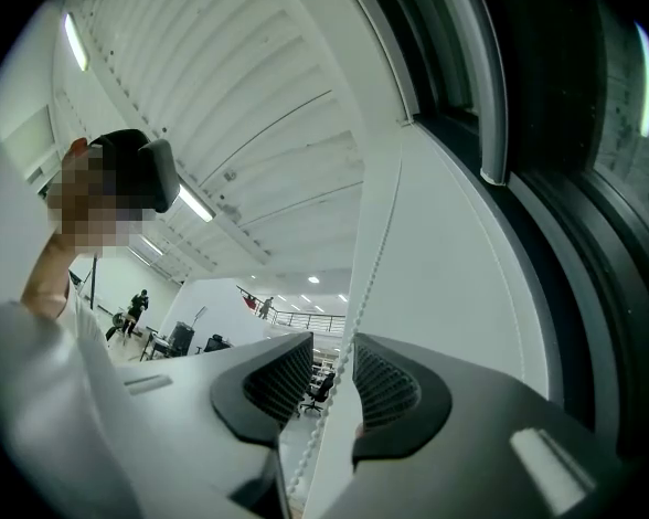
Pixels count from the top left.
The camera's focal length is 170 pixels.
**Question:** Compare the spot at pixel <407, 158> with the spot at pixel <243, 257>: which one is closer to the camera?
**Answer:** spot at pixel <407, 158>

**Question:** Camera-wise, the spot at pixel <333, 218> or the spot at pixel <275, 237>, which is closer?
**Answer:** spot at pixel <333, 218>

**Question:** Distance of the spot at pixel <190, 305> from the lens, in m? Leave out the unit.
**Answer:** 3.53

